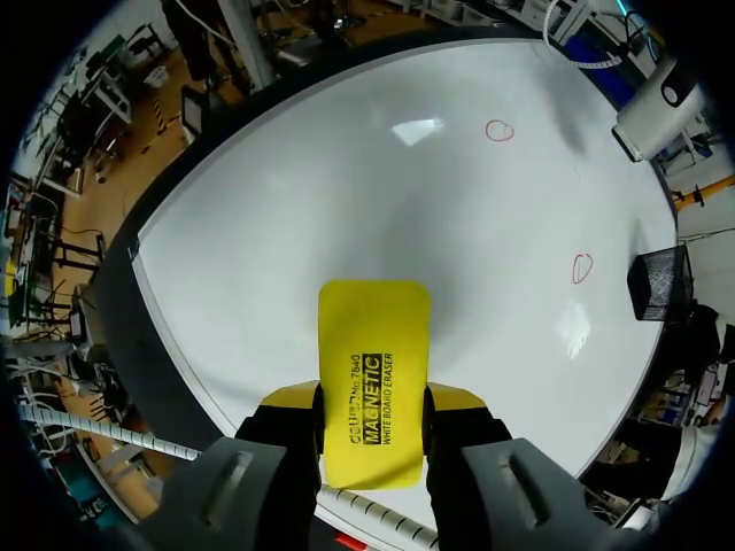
- camera range to point x=358, y=105: 18.2 cm.
- point x=204, y=386 camera depth: 15.4 cm.
- point x=225, y=146 distance from viewpoint: 17.5 cm.
- more remote of point x=535, y=211 and point x=349, y=408: Point x=535, y=211.
- depth reading for point x=463, y=386: 16.3 cm.
- lens-to-point x=269, y=377 distance: 15.8 cm.
